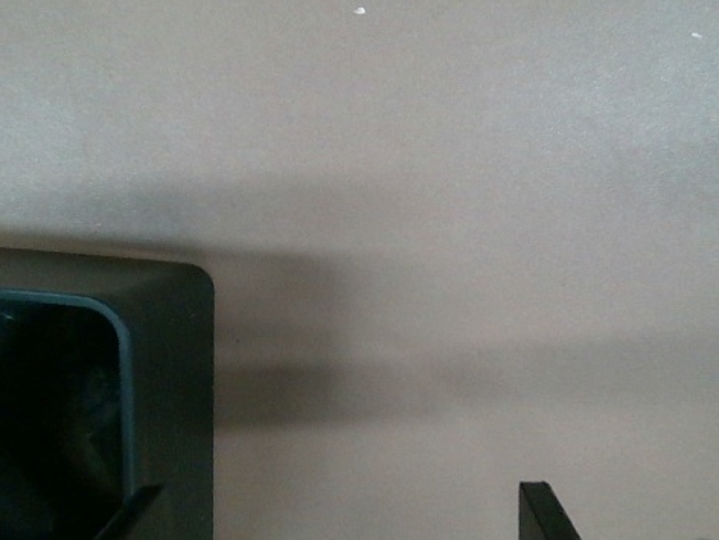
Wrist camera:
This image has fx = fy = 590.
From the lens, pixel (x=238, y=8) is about 0.250 metres away.
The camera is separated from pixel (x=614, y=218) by 0.250 metres.
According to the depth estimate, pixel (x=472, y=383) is 0.271 metres from the camera.
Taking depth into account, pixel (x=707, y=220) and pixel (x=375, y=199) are 0.144 metres apart.
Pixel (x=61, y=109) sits 0.262 metres from the camera.
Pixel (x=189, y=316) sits 0.234 metres from the camera.
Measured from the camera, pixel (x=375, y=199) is 0.260 metres away.
